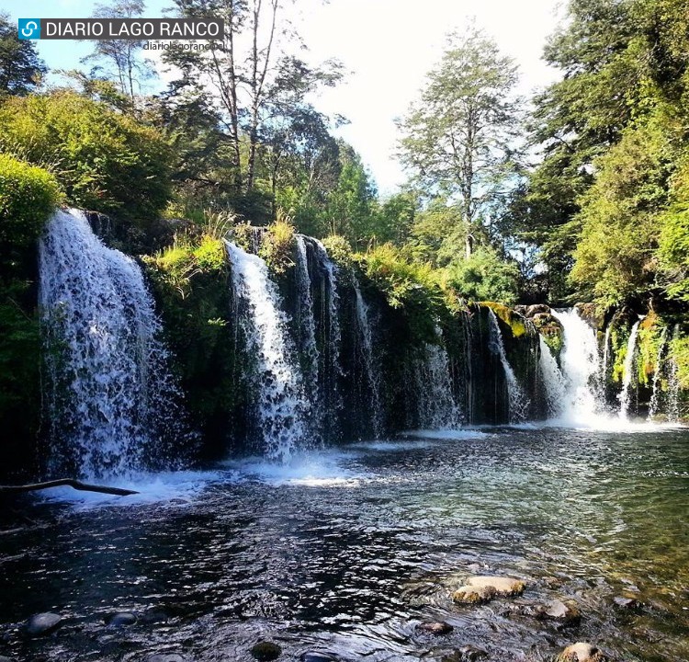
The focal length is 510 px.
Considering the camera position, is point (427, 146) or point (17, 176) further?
point (427, 146)

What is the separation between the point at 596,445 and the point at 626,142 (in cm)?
1224

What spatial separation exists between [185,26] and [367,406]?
16524mm

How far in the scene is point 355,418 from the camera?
13.4 m

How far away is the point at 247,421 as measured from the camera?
10.6 meters

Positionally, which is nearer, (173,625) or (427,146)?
(173,625)

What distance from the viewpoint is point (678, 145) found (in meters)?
16.5

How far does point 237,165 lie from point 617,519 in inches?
804

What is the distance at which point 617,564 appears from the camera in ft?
16.1

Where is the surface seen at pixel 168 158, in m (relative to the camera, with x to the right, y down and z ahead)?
(-4.69, -4.59, 13.69)

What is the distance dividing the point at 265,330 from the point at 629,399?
547 inches

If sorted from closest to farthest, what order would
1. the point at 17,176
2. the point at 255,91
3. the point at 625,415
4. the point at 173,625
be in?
1. the point at 173,625
2. the point at 17,176
3. the point at 625,415
4. the point at 255,91

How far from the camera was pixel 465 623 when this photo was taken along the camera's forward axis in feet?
12.5

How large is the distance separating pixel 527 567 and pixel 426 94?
2812 cm

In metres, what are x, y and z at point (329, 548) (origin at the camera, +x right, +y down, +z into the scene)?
(-0.16, 2.26, 5.34)

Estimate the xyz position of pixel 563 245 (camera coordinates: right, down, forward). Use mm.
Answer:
(10575, -4101, 24766)

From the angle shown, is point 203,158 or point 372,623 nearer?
point 372,623

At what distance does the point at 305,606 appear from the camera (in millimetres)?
4109

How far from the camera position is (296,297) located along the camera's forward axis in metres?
12.2

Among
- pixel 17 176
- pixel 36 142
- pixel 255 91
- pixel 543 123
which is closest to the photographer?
pixel 17 176

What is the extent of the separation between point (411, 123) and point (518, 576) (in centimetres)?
2840

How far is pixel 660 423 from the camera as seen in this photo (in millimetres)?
16938

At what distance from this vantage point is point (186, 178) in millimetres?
20297
